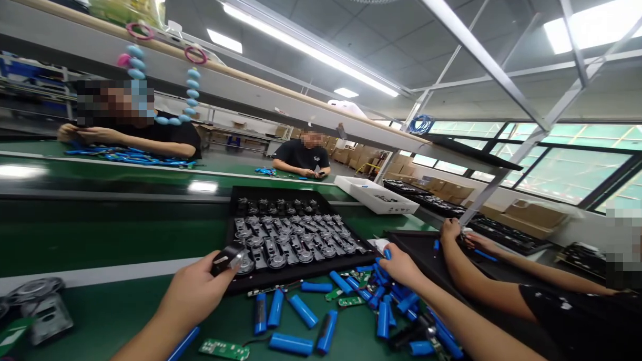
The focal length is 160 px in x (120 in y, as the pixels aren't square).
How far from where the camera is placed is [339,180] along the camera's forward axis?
1.184m

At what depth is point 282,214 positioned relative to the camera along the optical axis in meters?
0.621

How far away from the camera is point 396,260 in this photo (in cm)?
39.0

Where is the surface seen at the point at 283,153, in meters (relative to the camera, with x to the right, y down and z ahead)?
(-0.298, -0.289, 1.324)

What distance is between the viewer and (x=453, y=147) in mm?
478

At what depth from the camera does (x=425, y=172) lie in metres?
5.322

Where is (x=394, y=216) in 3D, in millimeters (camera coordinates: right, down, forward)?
(500, 325, 1114)

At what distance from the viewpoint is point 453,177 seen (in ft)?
16.748

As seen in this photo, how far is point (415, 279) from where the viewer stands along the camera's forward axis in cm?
34.4

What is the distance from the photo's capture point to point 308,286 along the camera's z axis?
36.6 centimetres

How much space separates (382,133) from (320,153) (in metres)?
1.103

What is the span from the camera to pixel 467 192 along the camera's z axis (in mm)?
4104

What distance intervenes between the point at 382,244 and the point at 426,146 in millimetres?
454

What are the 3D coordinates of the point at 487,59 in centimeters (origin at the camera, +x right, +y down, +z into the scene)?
(36.2, -34.8, 32.9)
